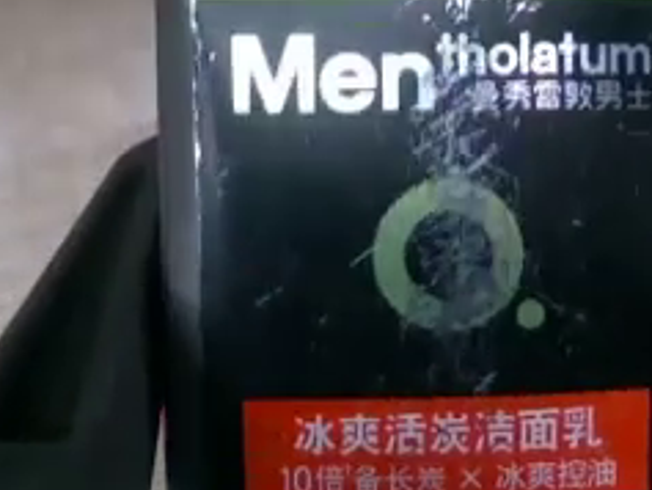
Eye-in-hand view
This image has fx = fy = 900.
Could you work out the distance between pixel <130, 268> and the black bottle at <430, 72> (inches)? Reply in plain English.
Pixel <130, 268> and the black bottle at <430, 72> sit about 1.5 inches from each other.
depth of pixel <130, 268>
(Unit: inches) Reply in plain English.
By my estimate, pixel <130, 268> is 3.9 inches from the camera.
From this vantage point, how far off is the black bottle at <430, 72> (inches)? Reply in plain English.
Relative to the camera, the black bottle at <430, 72> sits at a depth of 3.6 inches.
